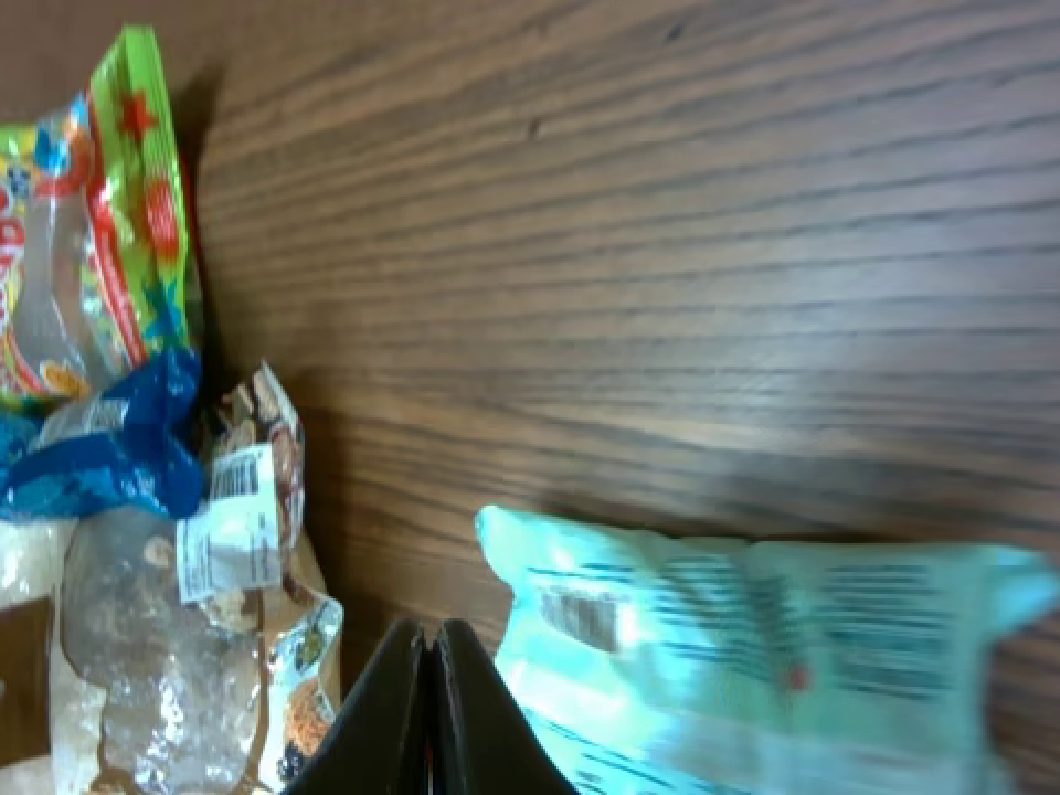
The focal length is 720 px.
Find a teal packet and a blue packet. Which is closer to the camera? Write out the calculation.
Teal packet: pixel (734, 665), depth ~ 14.8 cm
Blue packet: pixel (91, 460), depth ~ 25.0 cm
Depths: 14.8 < 25.0
Closer to the camera: teal packet
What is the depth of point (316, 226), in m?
0.259
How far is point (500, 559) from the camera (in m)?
0.188
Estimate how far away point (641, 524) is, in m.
0.200
